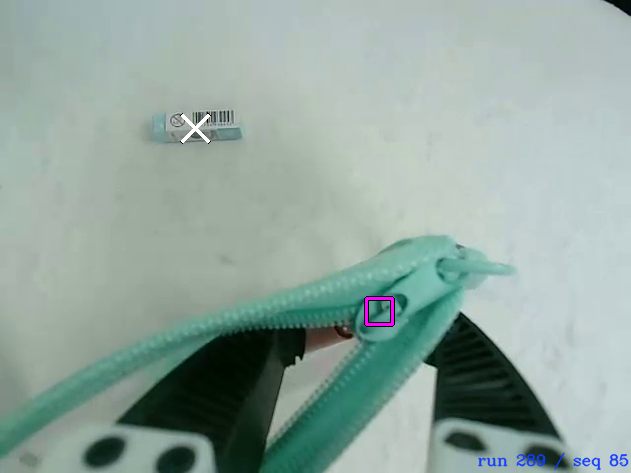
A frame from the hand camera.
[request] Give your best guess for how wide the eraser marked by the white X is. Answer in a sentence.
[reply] A grasp on the eraser marked by the white X requires a jaw opening of about 2.0cm.
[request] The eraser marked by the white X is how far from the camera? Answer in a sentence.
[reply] From the lens, the eraser marked by the white X is about 29.0cm away.
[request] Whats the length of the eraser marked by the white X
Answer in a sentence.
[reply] The length of the eraser marked by the white X is about 5.5cm.
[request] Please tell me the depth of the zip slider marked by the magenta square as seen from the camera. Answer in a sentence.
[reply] The estimated depth of the zip slider marked by the magenta square from the camera is 10.3cm.
